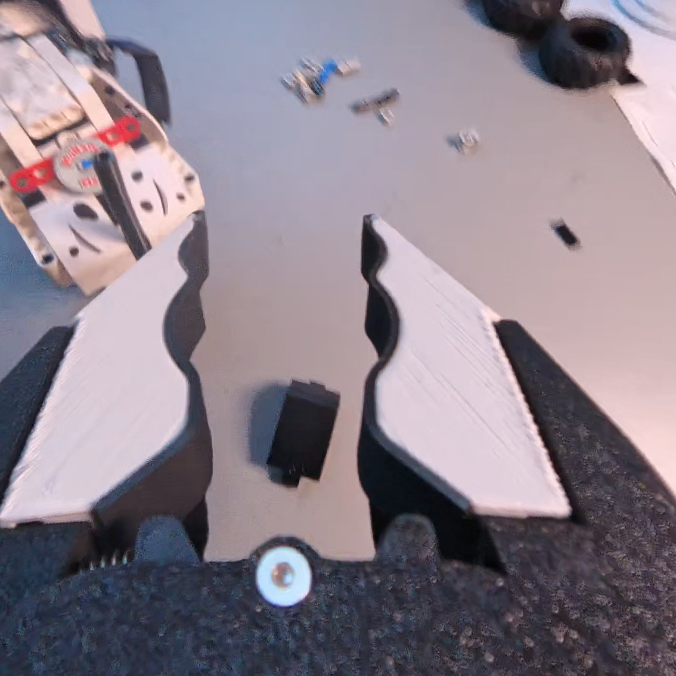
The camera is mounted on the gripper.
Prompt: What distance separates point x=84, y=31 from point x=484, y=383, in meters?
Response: 0.241

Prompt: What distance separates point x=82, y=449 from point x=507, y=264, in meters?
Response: 0.250

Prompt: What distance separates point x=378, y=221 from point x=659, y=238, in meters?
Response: 0.235

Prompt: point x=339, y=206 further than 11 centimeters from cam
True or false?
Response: true

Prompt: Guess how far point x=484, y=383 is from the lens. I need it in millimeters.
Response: 85

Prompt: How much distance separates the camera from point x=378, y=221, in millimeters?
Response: 133

